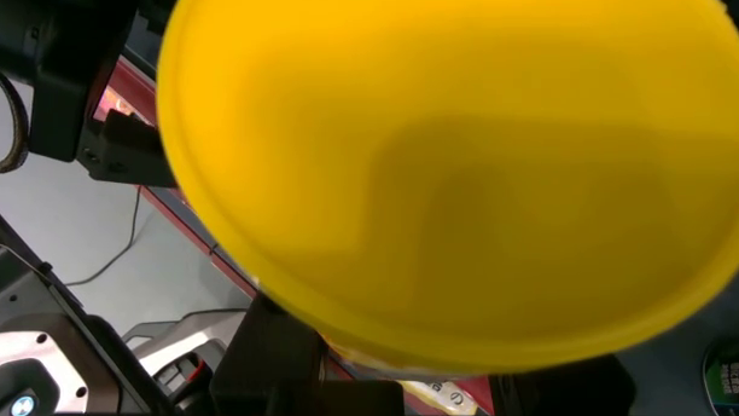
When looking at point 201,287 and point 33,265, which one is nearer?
point 33,265

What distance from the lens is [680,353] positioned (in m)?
0.255

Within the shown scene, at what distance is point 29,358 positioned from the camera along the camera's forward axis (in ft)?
1.044

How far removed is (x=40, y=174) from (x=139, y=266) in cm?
52.7

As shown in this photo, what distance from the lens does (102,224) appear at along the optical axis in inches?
49.67

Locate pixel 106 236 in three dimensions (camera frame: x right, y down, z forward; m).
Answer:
(-0.841, 0.091, 1.248)

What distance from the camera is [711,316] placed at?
10.32 inches

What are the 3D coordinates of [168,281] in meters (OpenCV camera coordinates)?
(-0.612, 0.223, 1.191)

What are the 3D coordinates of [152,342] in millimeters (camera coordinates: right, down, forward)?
(-505, 314, 908)

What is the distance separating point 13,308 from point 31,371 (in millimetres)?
68

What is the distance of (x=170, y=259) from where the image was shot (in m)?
1.211

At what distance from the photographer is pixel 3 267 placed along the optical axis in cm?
35.2

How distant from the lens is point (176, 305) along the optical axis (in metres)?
1.166

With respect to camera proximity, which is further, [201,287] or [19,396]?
[201,287]

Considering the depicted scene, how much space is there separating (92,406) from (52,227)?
4.101 feet

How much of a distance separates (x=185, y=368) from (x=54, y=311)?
2.188 ft

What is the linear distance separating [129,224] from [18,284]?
1.006m

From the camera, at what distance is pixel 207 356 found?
0.930 meters

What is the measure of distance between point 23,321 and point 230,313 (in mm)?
646

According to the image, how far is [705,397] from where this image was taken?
24.5cm
